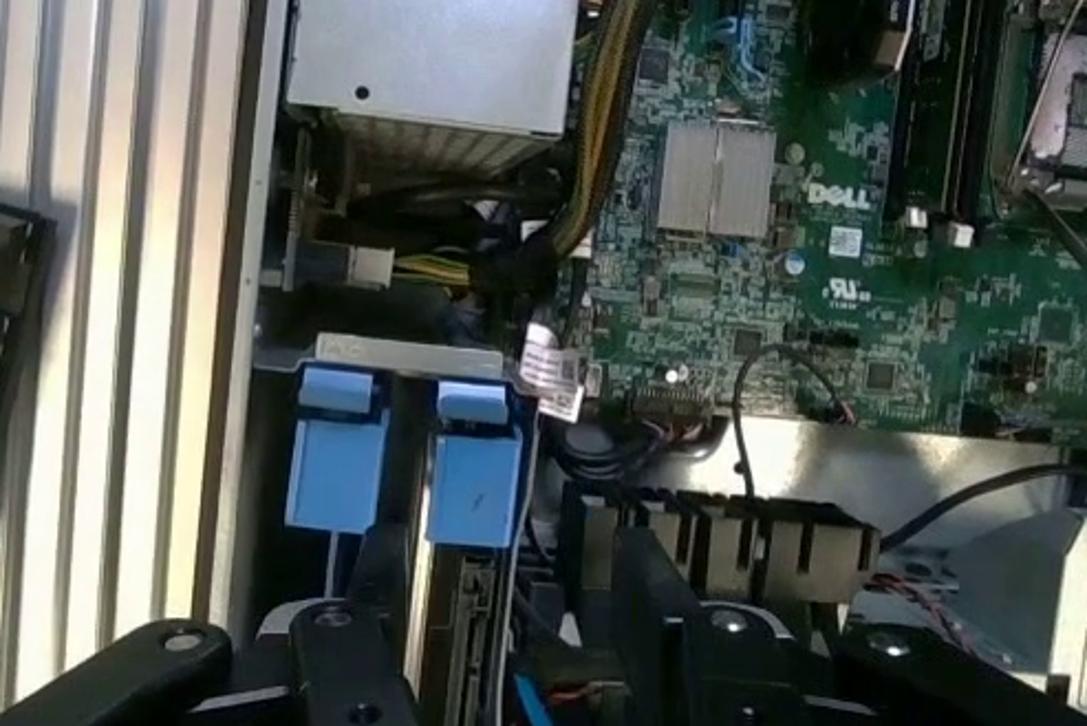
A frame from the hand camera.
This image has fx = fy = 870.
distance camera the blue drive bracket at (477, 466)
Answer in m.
About 0.208 m from the camera.

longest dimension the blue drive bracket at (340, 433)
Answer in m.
It comes to about 0.038 m.

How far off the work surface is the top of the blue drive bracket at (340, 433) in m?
Its top is 0.162 m up.

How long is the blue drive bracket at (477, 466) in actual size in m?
Around 0.040 m, longest side.

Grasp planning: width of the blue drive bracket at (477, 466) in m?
0.021 m

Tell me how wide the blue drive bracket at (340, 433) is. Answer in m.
It's about 0.021 m across.

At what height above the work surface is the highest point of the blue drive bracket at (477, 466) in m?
It reaches 0.161 m.

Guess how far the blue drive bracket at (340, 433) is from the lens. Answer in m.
That's 0.206 m.

